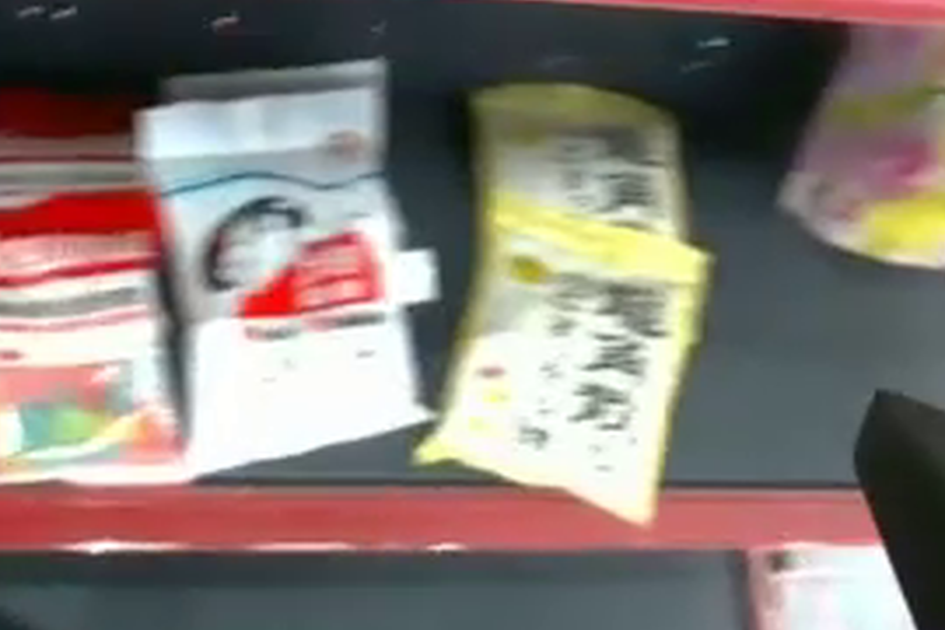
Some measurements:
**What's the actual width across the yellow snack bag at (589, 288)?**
12.8 cm

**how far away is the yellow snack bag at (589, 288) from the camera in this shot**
69.2 cm

